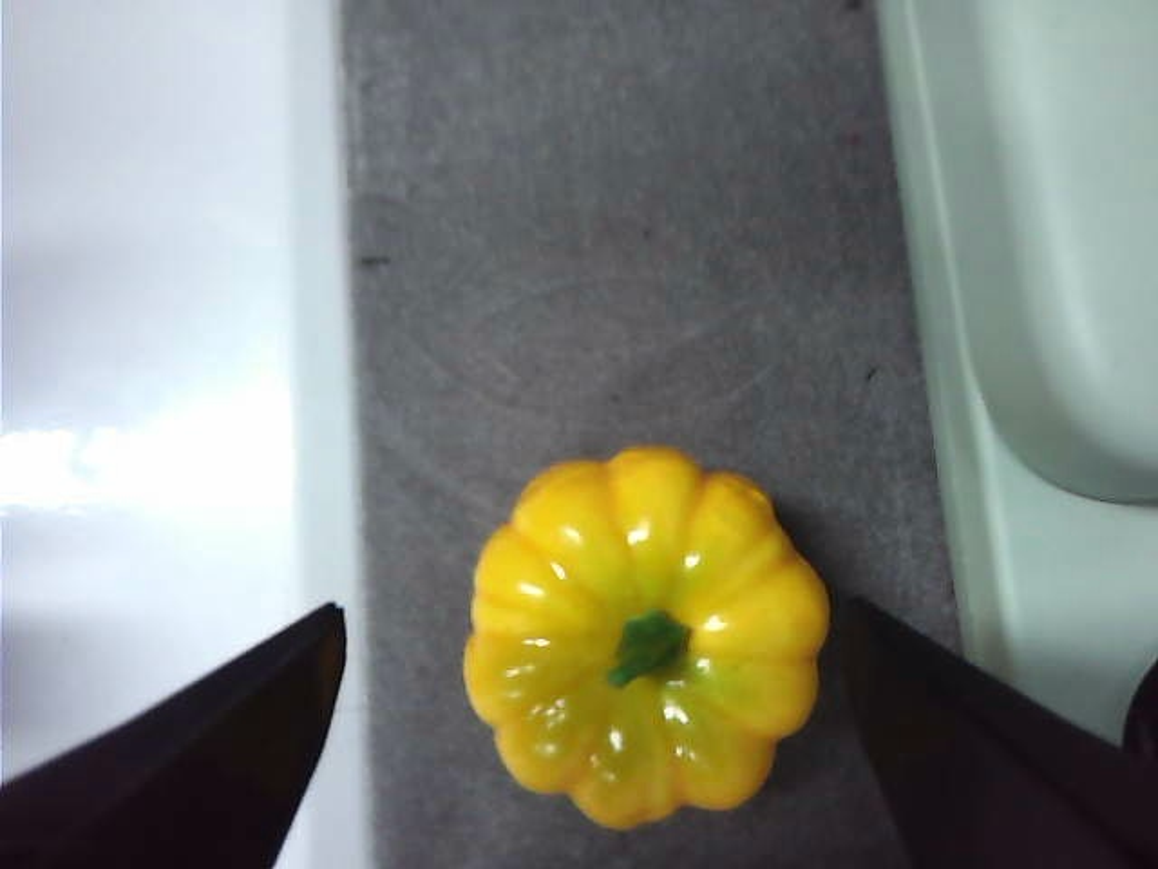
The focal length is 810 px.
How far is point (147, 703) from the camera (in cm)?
22.0
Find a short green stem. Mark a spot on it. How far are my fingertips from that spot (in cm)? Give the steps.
Where the fingertips would meet: at (599, 627), depth ~ 12.3 cm
Short green stem: at (654, 641), depth ~ 16.1 cm
Ahead = object depth - fingertip depth = 16.1 - 12.3 = 3.8 cm
Right of the fingertips ~ 1.1 cm
Down from the fingertips ~ 1.2 cm
Straight-line distance = sqrt(ahead**2 + right**2 + down**2) = sqrt(3.8**2 + 1.1**2 + 1.2**2) = 4.1 cm
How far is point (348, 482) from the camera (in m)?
0.226
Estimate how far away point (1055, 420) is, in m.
0.144
